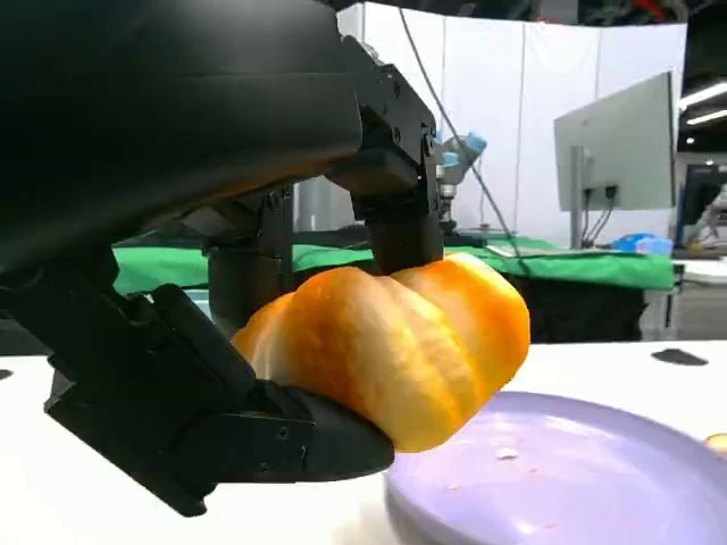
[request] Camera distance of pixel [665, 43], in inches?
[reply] About 86.3 in
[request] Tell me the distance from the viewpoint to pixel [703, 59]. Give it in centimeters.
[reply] About 406.6 cm
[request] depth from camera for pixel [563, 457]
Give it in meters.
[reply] About 0.296 m
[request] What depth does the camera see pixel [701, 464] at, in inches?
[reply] About 10.1 in
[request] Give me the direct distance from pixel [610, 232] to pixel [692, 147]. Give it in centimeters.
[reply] About 333.0 cm
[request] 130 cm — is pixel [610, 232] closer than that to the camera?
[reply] Nope
